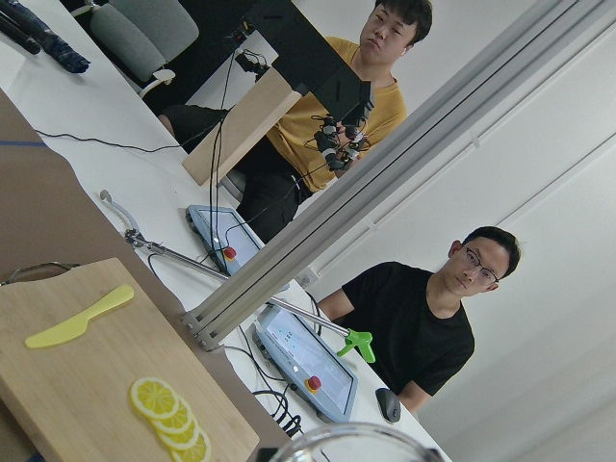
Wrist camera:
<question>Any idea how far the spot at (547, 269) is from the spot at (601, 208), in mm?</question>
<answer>398 millimetres</answer>
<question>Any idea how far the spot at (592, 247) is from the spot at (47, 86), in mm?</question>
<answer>2454 millimetres</answer>
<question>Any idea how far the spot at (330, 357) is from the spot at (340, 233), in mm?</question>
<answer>639 millimetres</answer>
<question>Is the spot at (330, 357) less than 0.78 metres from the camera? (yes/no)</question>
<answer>no</answer>
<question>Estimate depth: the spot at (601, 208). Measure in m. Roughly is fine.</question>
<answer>2.25 metres</answer>
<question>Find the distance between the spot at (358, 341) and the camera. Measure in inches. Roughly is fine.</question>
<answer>47 inches</answer>
